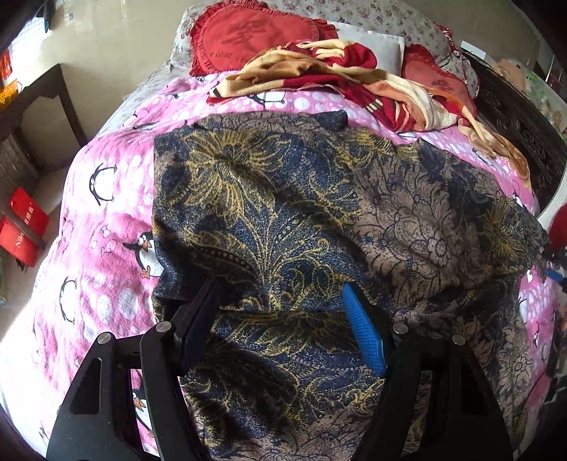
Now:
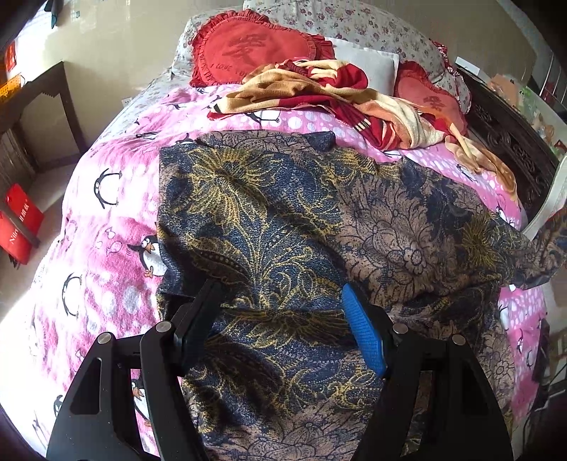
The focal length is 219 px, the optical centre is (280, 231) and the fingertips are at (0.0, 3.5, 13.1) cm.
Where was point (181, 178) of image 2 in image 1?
[178, 167]
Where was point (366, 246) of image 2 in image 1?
[387, 236]
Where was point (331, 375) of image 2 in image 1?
[350, 382]
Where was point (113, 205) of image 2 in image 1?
[109, 201]
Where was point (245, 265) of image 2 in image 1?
[251, 262]
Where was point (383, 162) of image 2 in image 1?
[400, 144]
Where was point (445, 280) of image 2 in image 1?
[470, 271]
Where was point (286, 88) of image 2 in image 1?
[290, 68]
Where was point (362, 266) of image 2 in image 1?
[384, 259]
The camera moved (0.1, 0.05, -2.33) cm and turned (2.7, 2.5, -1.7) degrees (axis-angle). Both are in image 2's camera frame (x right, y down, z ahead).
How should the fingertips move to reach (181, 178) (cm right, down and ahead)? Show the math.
Same point in image 1: (178, 167)
Lens distortion: too large to triangulate
Estimated depth ≈ 18.1 cm
Right of the camera ≈ -9.0 cm
Down from the camera ≈ -4.9 cm
From the fingertips = (right, down, depth) − fingertips = (-9.0, -4.9, 18.1) − (0.0, 3.5, 13.1) = (-9.0, -8.4, 5.0) cm
Between the fingers? no
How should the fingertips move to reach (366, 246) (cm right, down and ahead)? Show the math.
Same point in image 1: (387, 236)
Lens distortion: small
Corrected for the turn = (387, 236) rotated by (-2.7, -2.5, 1.7) degrees = (375, 249)
Parallax in x = 375 − 366 = 9 px, too small to triangulate
Estimated depth ≈ 18.3 cm
Right of the camera ≈ 7.5 cm
Down from the camera ≈ 1.3 cm
From the fingertips = (right, down, depth) − fingertips = (7.5, 1.3, 18.3) − (0.0, 3.5, 13.1) = (7.5, -2.2, 5.2) cm
Between the fingers? no
